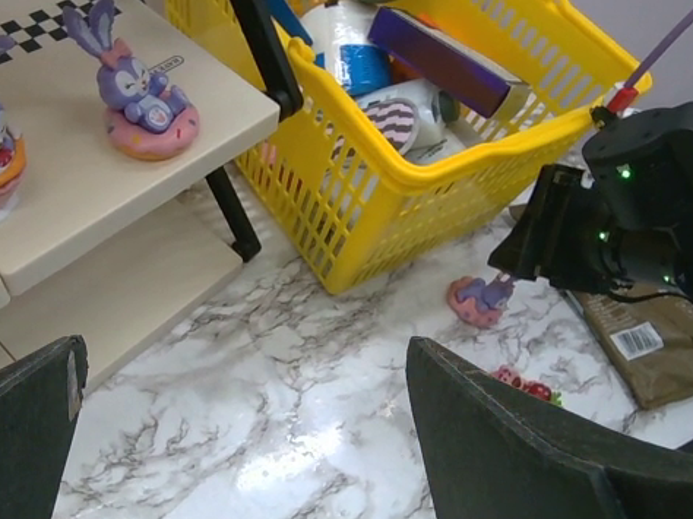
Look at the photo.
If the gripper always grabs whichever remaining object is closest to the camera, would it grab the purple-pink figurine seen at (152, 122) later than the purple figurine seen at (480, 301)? No.
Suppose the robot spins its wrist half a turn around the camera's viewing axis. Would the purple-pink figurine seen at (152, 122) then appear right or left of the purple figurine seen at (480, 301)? Right.
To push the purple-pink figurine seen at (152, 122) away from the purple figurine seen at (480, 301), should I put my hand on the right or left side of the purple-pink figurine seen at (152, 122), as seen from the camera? Right.
